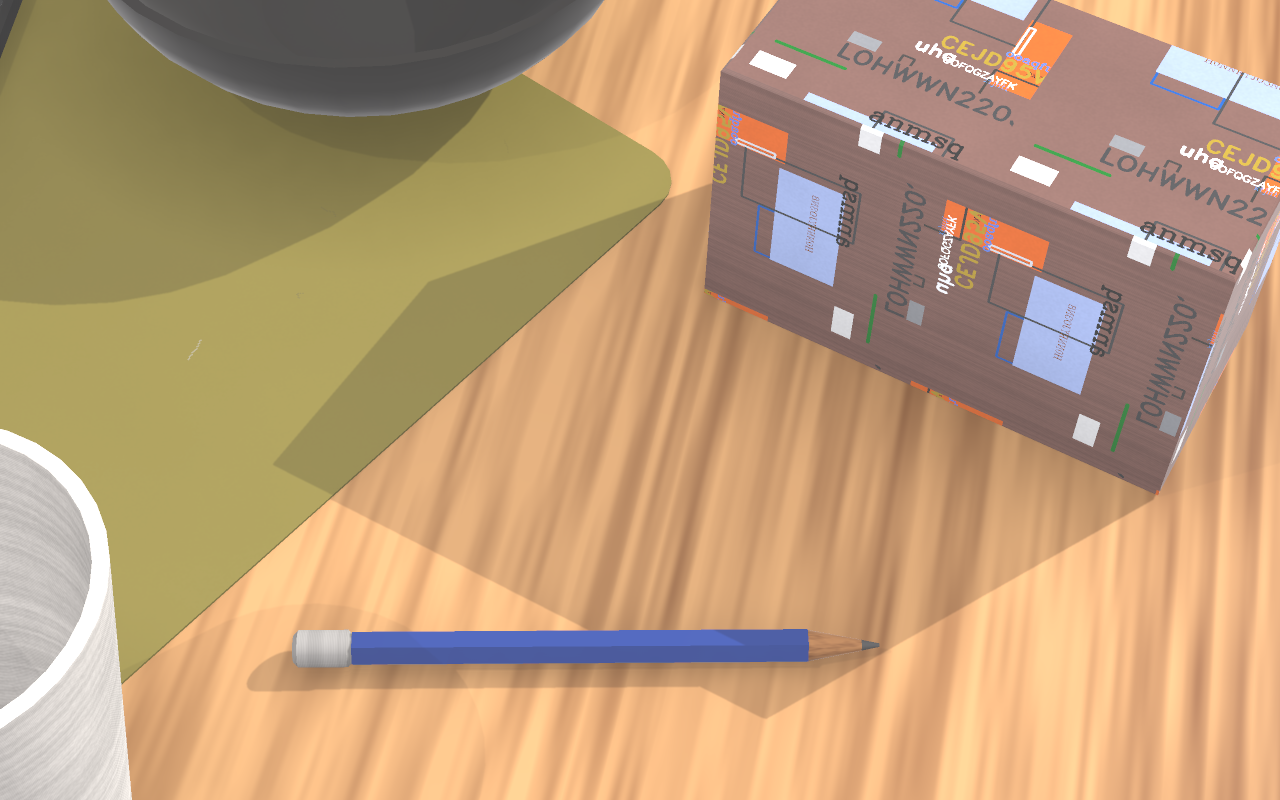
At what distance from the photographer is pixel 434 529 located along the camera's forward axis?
48.7 cm

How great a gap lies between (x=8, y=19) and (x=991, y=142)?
0.900 feet

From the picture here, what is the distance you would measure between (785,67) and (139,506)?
0.175 metres

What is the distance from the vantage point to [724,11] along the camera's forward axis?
1.957ft

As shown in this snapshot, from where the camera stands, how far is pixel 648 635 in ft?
1.519

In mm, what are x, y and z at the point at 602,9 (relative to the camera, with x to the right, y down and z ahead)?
(-10, -107, 596)

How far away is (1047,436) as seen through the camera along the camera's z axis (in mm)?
503

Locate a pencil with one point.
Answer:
(566, 647)

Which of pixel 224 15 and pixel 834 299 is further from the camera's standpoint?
pixel 224 15

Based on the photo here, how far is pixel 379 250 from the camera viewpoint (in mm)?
538

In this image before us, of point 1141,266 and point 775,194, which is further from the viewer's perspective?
point 775,194

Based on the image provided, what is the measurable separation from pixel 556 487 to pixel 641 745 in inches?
2.72

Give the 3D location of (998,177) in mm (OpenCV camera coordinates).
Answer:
(75, -47, 455)

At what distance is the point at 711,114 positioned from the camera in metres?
0.572

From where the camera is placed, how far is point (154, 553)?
18.93 inches

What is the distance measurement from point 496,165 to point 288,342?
76mm

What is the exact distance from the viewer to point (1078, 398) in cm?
48.8

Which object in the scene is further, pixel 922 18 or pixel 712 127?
pixel 712 127
